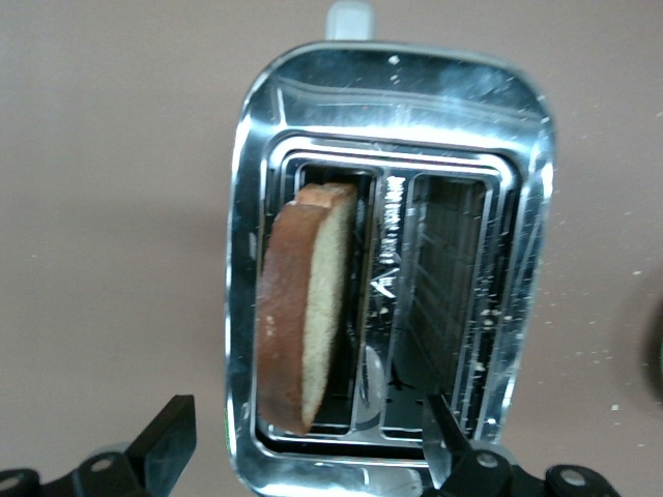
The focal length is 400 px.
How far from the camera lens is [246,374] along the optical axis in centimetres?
20.0

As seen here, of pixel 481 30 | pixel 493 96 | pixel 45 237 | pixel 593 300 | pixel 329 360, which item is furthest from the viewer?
pixel 593 300

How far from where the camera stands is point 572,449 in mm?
427

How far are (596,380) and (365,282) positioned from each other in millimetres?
353

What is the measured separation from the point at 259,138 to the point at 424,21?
0.785 ft

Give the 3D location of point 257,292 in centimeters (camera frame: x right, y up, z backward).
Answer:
(-3.7, -1.9, -19.1)

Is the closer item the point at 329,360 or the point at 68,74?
the point at 329,360

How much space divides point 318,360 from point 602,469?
0.438 metres

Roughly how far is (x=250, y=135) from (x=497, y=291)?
13.7 cm

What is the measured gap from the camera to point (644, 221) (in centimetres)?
37.5

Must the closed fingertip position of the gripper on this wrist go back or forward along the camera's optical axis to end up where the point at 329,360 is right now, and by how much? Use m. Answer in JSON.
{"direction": "forward", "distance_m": 0.035}

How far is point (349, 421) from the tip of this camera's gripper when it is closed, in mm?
54

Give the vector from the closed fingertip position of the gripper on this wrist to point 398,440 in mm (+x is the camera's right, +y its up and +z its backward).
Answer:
(44, -38, -48)

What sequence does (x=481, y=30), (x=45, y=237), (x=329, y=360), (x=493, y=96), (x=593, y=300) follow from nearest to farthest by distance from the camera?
(x=493, y=96) → (x=329, y=360) → (x=481, y=30) → (x=45, y=237) → (x=593, y=300)

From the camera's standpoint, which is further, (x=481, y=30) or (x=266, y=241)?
(x=481, y=30)

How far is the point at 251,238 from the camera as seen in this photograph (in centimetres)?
18.7

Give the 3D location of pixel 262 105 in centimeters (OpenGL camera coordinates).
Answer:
(-3.1, 6.4, -17.4)

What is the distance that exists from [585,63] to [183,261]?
398mm

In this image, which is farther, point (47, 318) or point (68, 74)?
point (47, 318)

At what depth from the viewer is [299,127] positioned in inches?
6.89

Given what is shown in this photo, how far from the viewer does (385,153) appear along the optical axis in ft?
0.583

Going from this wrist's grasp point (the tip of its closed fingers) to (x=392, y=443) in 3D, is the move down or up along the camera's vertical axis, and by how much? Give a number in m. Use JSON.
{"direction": "down", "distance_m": 0.039}

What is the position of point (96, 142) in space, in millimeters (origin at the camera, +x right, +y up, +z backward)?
(-209, 97, -349)

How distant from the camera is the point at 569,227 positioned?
37.5cm

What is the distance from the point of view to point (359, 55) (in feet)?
0.558

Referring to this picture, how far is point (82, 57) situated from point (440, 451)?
0.395 meters

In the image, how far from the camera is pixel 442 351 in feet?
0.767
